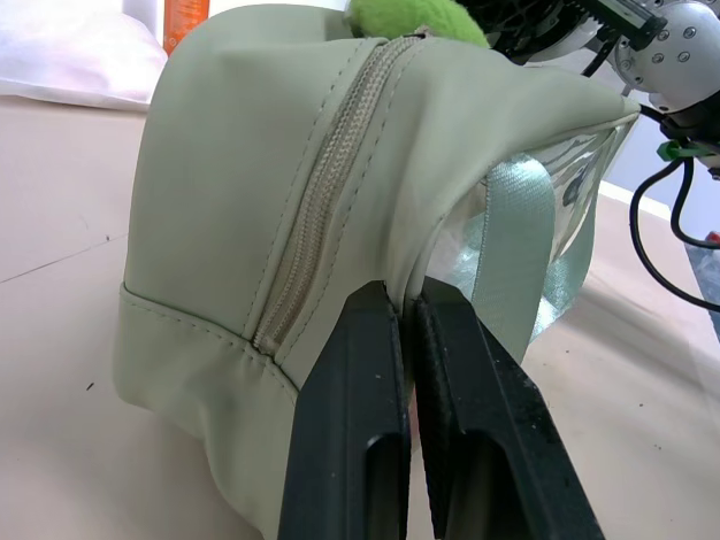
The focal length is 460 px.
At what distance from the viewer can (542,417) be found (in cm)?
6.2

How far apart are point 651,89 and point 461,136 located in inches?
9.58

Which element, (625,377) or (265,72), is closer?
(265,72)

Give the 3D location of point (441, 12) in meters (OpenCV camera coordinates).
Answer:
(0.024, -0.076, 0.131)

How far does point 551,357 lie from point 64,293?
27.9 cm

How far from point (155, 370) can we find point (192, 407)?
16 mm

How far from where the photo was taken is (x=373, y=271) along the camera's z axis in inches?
4.02

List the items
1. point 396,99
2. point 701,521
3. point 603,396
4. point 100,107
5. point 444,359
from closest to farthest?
1. point 444,359
2. point 396,99
3. point 701,521
4. point 603,396
5. point 100,107

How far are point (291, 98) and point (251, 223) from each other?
32 millimetres

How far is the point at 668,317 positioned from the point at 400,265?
0.391 m

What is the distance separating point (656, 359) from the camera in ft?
1.057

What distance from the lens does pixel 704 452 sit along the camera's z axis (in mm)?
250

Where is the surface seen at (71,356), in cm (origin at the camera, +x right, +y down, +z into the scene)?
(-12.2, 3.7, 19.0)

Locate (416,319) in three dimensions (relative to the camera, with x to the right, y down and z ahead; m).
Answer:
(0.011, 0.009, 0.083)

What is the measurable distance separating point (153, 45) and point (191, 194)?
42.8cm

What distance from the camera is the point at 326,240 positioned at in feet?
0.347

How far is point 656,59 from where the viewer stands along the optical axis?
0.846 ft

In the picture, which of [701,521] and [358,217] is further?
[701,521]

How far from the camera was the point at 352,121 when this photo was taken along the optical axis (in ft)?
0.335

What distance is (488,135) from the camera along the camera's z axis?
100mm

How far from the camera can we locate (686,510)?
212mm

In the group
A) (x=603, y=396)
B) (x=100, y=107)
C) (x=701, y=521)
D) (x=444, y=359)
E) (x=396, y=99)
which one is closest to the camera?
(x=444, y=359)

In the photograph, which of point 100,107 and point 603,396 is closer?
point 603,396
